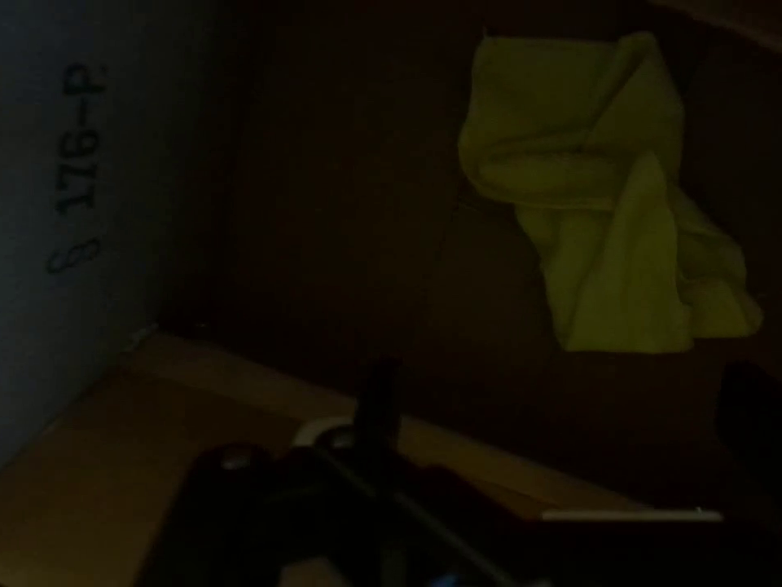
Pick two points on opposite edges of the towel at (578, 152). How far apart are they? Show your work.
Physical span ~ 22.0 cm
Endpoints: (532, 38), (660, 353)
Apparent span = sqrt((660 - 532)**2 + (353 - 38)**2) = 340 px
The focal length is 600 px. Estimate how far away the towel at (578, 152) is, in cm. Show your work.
Depth = focal length * physical span / apparent span = 600 * 22.0 / 340 = 38.8 cm
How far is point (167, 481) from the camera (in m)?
0.33
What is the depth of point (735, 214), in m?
0.40
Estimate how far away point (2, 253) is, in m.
0.25
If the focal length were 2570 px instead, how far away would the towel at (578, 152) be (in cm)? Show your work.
Depth = focal length * physical span / apparent span = 2570 * 22.0 / 340 = 166.3 cm
